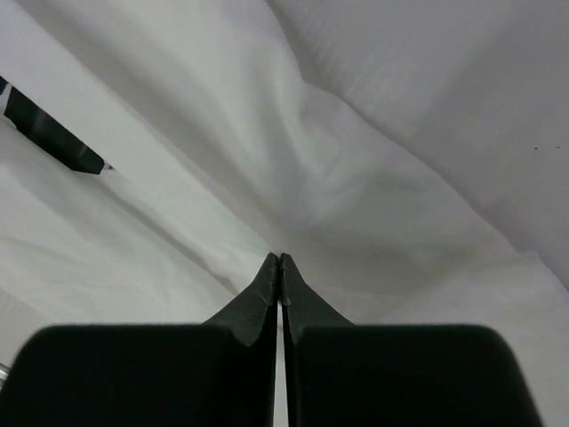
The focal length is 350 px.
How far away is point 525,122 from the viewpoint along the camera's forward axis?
131 millimetres

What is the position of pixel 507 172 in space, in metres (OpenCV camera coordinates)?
(0.090, -0.017, 0.138)

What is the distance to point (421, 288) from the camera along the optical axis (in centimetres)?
15.7

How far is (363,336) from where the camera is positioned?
33 mm

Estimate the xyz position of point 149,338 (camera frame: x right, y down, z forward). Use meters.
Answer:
(-0.013, 0.012, 0.033)

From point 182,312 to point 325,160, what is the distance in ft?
0.427

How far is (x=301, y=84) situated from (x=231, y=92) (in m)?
0.028

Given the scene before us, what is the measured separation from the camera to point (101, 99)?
0.152 m

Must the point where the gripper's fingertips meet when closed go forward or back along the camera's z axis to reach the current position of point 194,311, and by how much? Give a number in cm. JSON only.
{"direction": "forward", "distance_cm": 5.4}

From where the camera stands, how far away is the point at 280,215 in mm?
158

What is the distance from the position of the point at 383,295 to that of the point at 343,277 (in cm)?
2.1

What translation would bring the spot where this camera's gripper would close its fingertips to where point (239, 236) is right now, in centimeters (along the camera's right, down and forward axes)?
(-1.8, -1.1, 1.2)

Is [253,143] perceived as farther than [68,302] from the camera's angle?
No

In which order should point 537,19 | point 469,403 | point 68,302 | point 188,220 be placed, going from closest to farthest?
1. point 469,403
2. point 537,19
3. point 188,220
4. point 68,302

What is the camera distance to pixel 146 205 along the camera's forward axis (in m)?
0.179

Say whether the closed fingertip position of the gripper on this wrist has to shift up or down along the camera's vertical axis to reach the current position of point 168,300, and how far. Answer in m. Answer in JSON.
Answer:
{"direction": "down", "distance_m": 0.029}

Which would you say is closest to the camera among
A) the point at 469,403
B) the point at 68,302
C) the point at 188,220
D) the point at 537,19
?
the point at 469,403

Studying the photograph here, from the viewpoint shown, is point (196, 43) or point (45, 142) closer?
point (196, 43)

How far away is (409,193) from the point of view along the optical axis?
0.469 ft

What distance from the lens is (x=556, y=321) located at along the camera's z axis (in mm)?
144

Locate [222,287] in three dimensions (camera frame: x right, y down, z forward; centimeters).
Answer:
(-3.3, 4.0, 18.9)

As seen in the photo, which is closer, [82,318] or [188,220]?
[188,220]

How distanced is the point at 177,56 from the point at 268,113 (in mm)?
43

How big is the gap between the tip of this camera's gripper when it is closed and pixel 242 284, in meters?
0.040

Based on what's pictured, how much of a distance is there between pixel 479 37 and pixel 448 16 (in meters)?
0.014

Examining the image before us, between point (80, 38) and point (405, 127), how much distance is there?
0.141m

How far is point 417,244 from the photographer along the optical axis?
150mm
